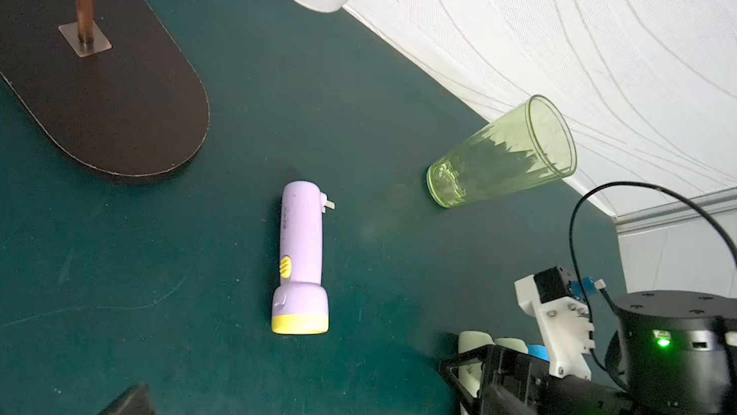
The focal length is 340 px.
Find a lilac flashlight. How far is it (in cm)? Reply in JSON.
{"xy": [299, 306], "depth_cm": 25.7}
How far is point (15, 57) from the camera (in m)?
0.224
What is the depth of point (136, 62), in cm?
26.6
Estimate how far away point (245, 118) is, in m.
0.323
